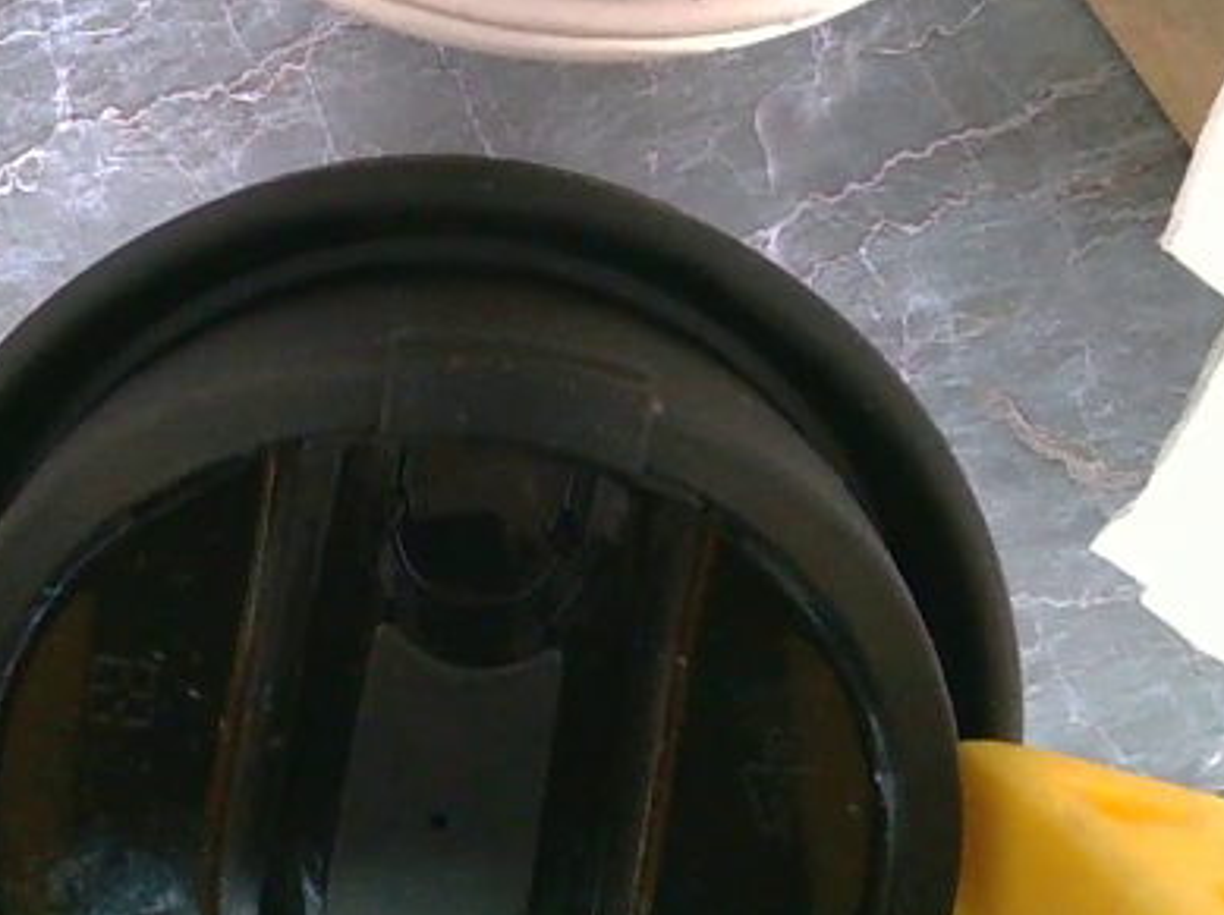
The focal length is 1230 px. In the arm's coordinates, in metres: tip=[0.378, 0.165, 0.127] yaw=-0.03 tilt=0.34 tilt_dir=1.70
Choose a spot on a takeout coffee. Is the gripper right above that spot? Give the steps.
Takeout coffee: at (432, 636)
Where the gripper would land: (448, 801)
Offset right in the picture ≈ 0.000 m
Offset up in the picture ≈ 0.015 m
Picture right, in the arm's axes = (cos(yaw), sin(yaw)) = (cos(-0.03), sin(-0.03)) = (1.000, -0.030)
Picture up, in the arm's axes = (-sin(yaw), cos(yaw)) = (0.030, 1.000)
Move = offset right × picture right + offset up × picture up = 0.000 × (1.000, -0.030) + 0.015 × (0.030, 1.000) = (0.000, 0.015) m
New position = tip + move = (0.378, 0.165) + (0.000, 0.015) = (0.378, 0.180) m
Length of the move = √(0.000² + 0.015²) = 0.015 m
Lined up (within 0.02 m)? 0.015 < 0.02, so yes
